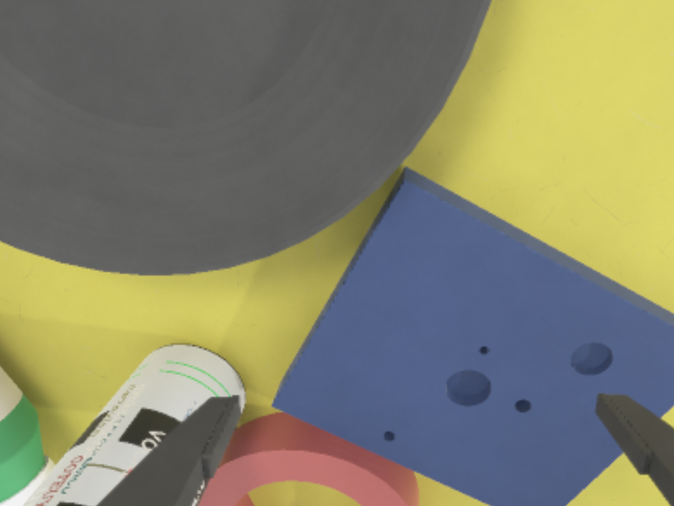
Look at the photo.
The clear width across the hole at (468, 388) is 2.0 centimeters.
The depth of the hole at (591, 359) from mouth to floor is 0.4 centimeters.
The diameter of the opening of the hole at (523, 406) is 0.7 centimeters.
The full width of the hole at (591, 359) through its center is 1.7 centimeters.
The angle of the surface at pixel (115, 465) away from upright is 0 deg.
